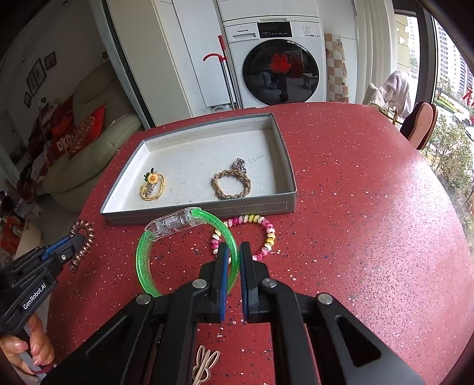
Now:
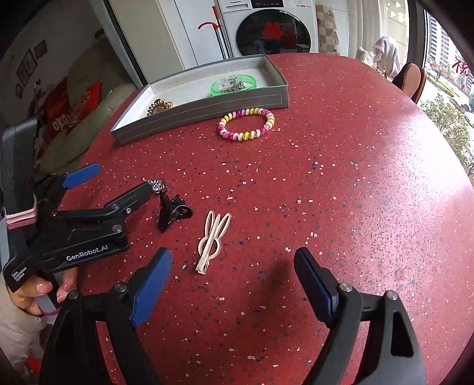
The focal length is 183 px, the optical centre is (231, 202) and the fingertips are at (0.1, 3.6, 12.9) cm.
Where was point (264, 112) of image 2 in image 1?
[264, 224]
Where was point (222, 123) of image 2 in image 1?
[216, 236]
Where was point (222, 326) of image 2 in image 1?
out of view
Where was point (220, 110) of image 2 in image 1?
[216, 214]
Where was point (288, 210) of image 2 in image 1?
[272, 354]
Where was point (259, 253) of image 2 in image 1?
[241, 384]
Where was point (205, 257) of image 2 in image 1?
[197, 381]
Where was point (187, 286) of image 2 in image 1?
out of view
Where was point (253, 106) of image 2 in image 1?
[253, 212]
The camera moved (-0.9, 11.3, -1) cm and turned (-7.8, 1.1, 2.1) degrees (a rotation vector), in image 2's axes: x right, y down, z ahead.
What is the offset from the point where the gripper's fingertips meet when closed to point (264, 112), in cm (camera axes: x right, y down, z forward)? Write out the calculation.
Match in image 1: (264, 224)
Lens distortion: too large to triangulate
Depth by eye ~ 21.7 cm
Right of the camera ~ 4.3 cm
Down from the camera ~ -11.8 cm
From the fingertips = (right, down, depth) - fingertips = (4.3, -11.8, 21.7) - (0.1, 3.6, 12.9) = (4.2, -15.4, 8.8) cm
Would the fingertips close on that exact spot? no
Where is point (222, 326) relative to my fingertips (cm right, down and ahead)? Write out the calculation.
Match in image 1: out of view, so can't triangulate
Depth by eye ~ 11.2 cm
Right of the camera ~ -0.7 cm
Down from the camera ~ 9.2 cm
From the fingertips = (right, down, depth) - fingertips = (-0.7, 9.2, 11.2) - (0.1, 3.6, 12.9) = (-0.8, 5.6, -1.7) cm
Would the fingertips close on that exact spot? no
